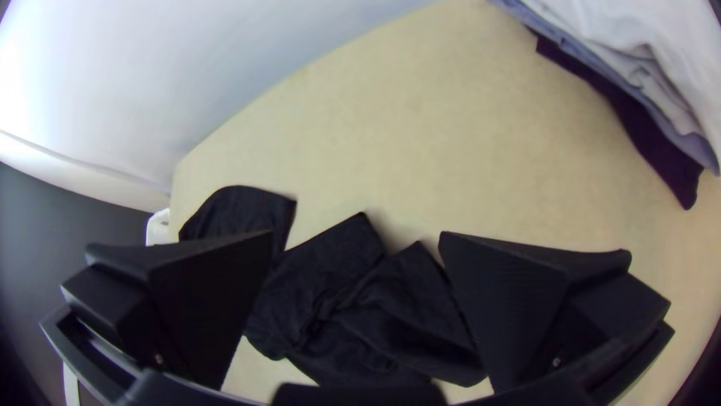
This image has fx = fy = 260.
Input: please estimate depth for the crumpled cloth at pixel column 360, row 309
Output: 22.3 centimetres.
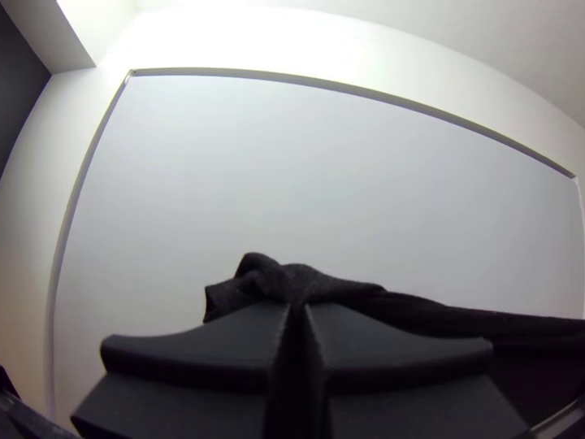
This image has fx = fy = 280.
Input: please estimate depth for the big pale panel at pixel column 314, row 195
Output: 68.3 centimetres.
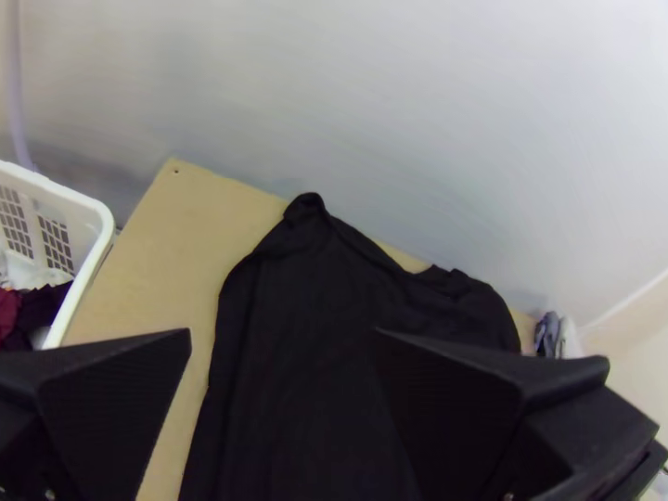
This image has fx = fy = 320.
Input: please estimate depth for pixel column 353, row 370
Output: 40.9 centimetres.
